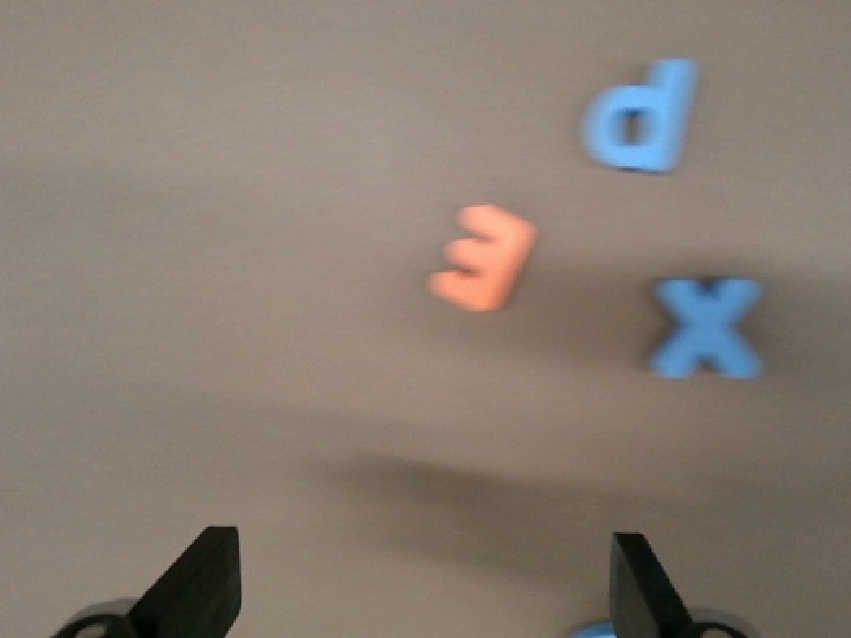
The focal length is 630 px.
| end effector lateral offset to the blue letter at (x=661, y=103) | right: 70 millimeters |
| the blue letter at (x=661, y=103) depth value | 190 millimeters |
